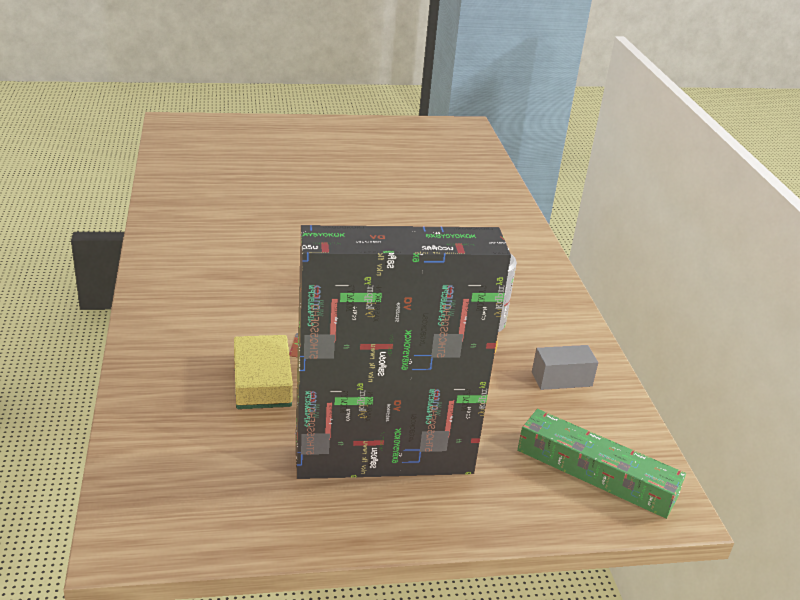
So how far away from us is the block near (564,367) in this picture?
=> 4.0 ft.
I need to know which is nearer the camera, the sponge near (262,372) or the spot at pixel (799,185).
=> The sponge near (262,372).
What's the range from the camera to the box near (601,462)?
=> 3.5 ft.
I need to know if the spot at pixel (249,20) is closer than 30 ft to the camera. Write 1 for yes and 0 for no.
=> 1
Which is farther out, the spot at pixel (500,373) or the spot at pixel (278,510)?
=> The spot at pixel (500,373).
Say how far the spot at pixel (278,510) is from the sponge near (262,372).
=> 0.7 ft.
